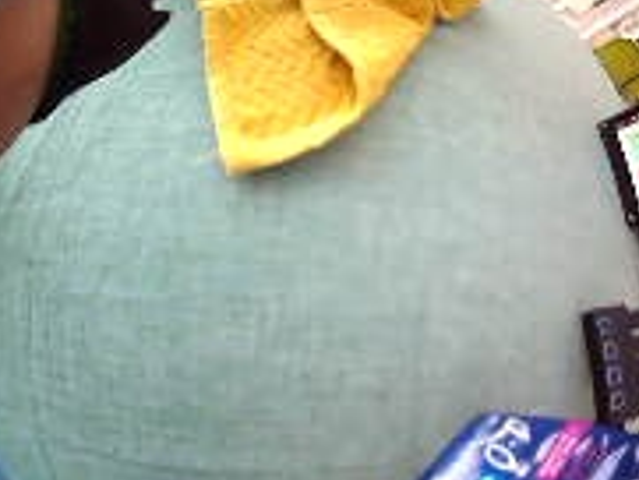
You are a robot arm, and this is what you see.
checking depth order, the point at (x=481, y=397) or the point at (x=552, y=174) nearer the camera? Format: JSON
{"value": "point at (x=481, y=397)"}

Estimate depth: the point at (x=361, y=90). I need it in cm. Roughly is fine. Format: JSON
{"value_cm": 14}

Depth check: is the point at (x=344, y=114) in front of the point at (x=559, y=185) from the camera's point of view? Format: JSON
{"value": true}

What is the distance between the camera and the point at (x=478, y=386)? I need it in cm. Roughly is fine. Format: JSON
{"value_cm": 13}

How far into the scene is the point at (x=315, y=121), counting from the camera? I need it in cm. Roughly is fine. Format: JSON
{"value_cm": 14}

